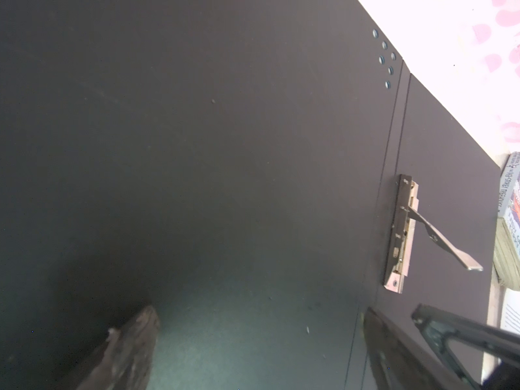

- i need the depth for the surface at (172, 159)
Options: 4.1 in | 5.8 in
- 4.1 in
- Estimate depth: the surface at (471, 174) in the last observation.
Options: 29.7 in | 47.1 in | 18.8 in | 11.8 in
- 11.8 in
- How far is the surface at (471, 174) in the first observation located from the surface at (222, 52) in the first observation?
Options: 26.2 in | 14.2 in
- 14.2 in
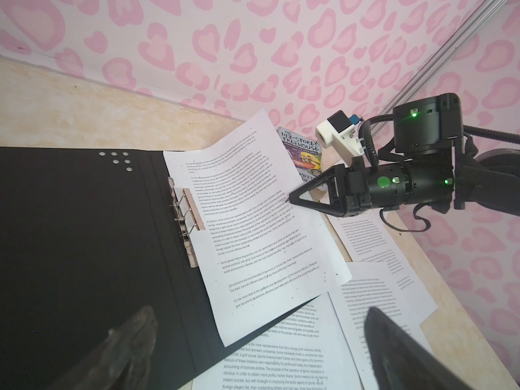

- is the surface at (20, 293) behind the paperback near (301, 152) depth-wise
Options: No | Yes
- No
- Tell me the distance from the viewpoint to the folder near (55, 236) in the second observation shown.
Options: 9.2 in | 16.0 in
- 9.2 in
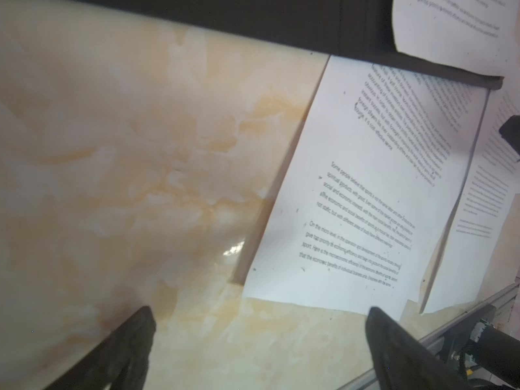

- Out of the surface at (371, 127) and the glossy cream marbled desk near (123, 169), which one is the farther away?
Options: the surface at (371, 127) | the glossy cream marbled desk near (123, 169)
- the surface at (371, 127)
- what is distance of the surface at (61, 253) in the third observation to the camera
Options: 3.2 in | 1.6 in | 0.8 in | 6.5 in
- 3.2 in
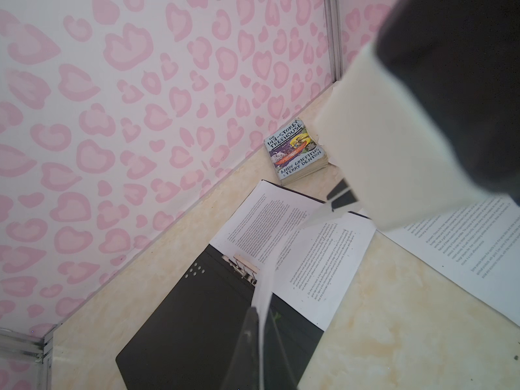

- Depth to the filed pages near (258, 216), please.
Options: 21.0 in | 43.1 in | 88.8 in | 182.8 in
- 21.0 in
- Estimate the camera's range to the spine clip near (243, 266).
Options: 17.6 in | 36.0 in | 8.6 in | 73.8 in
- 17.6 in
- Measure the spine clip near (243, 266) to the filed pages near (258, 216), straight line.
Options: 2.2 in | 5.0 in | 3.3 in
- 5.0 in
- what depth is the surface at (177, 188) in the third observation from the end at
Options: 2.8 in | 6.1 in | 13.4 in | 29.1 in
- 13.4 in
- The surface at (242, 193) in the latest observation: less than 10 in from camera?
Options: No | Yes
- No
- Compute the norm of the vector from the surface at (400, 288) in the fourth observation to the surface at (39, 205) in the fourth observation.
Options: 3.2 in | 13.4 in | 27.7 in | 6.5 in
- 27.7 in
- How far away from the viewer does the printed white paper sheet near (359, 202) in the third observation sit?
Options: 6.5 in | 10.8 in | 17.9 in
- 6.5 in
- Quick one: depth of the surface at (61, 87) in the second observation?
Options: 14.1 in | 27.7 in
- 14.1 in
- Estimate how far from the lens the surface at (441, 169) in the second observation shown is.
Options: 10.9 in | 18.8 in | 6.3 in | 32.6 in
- 10.9 in
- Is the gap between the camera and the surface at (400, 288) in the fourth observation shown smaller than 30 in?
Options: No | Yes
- Yes
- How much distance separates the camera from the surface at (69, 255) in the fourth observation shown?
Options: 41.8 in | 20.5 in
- 20.5 in
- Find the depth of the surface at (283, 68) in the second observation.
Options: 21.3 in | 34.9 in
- 21.3 in
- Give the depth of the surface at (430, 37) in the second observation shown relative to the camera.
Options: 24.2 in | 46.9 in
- 24.2 in
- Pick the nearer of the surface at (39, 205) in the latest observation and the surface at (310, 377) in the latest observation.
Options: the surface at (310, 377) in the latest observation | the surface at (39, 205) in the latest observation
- the surface at (310, 377) in the latest observation
